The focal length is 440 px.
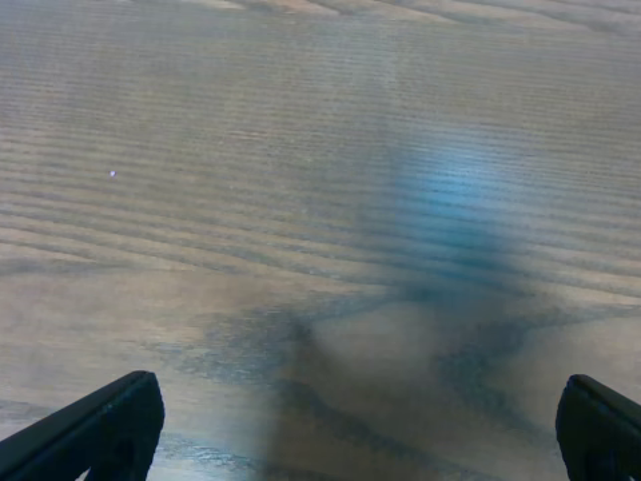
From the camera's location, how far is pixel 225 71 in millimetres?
262

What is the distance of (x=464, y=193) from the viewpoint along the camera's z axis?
21.5 centimetres

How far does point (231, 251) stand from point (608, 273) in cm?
17.8

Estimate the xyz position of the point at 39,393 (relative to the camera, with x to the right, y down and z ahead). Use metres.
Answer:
(-0.118, 0.064, 0.191)

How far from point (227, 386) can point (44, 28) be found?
0.851 feet

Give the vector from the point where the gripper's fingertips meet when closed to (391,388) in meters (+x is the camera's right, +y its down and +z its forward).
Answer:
(0.023, 0.028, 0.084)

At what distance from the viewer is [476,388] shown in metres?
0.176

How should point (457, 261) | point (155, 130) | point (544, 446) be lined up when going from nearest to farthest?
1. point (544, 446)
2. point (457, 261)
3. point (155, 130)

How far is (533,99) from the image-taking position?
237 mm

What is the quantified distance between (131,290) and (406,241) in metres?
0.130

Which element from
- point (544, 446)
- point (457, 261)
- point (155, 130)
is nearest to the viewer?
point (544, 446)

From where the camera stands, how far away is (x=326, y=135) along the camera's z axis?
23.6 centimetres

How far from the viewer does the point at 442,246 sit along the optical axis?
0.204 metres

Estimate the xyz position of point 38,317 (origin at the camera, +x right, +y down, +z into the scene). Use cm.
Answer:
(-12.7, 3.5, 20.6)

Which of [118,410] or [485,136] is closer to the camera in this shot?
[118,410]

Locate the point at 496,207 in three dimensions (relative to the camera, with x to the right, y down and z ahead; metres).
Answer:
(0.088, -0.016, 0.210)

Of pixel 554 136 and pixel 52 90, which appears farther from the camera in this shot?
pixel 52 90

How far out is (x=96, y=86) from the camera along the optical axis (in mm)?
264

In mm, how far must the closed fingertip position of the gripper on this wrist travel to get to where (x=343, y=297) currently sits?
103

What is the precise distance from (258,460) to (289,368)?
3.7 cm

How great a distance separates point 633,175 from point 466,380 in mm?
141

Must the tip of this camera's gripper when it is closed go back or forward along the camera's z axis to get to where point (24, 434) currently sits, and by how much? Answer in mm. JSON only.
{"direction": "back", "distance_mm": 27}

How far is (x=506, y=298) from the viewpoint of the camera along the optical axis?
0.191m

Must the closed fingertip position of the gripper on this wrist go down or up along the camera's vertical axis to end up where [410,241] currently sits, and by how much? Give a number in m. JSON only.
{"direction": "up", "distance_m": 0.034}

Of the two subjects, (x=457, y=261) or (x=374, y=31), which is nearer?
(x=457, y=261)

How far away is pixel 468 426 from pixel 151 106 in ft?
0.762

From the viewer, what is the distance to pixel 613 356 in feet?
0.577
